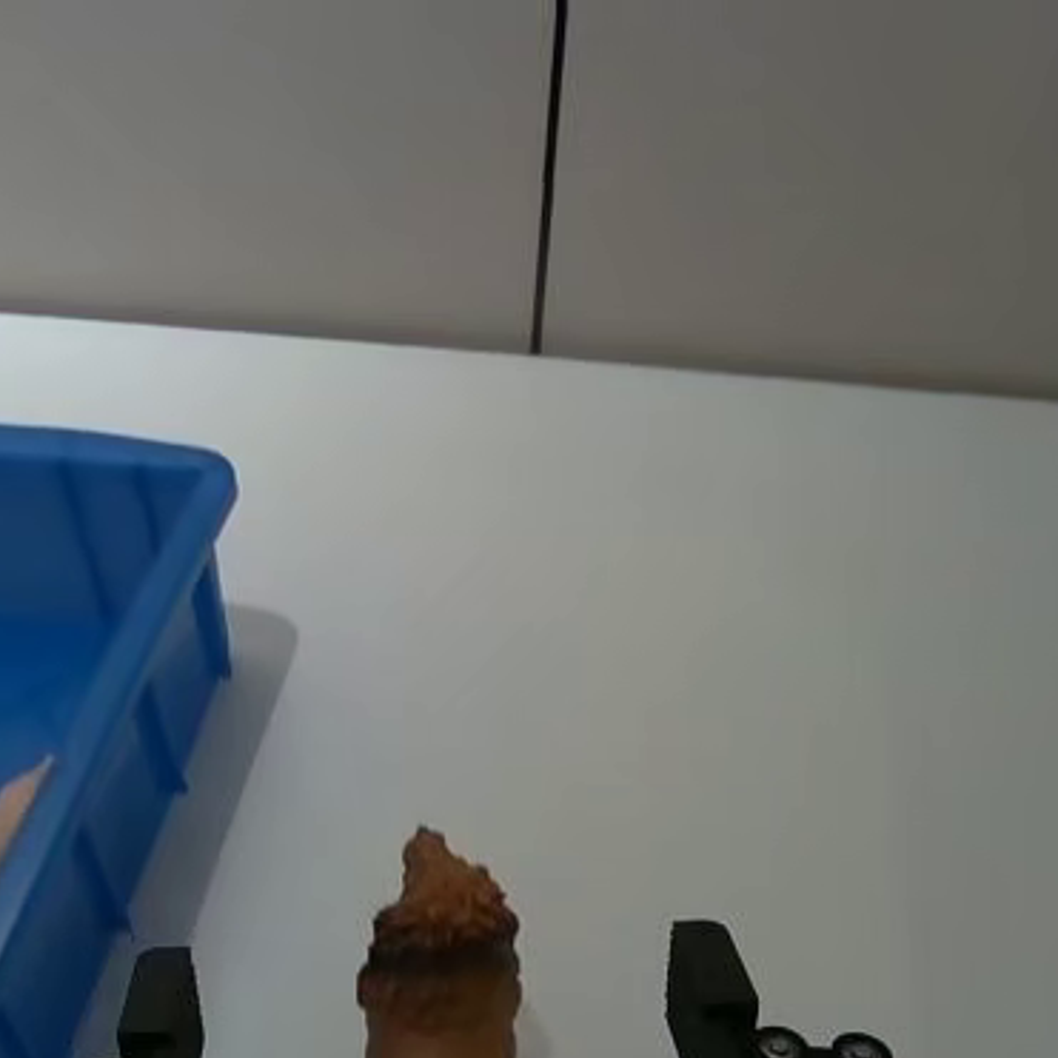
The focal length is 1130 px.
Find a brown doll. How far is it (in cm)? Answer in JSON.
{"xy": [440, 976], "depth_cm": 22.3}
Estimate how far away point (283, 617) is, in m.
0.377
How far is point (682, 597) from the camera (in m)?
0.382
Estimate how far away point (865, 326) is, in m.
0.455
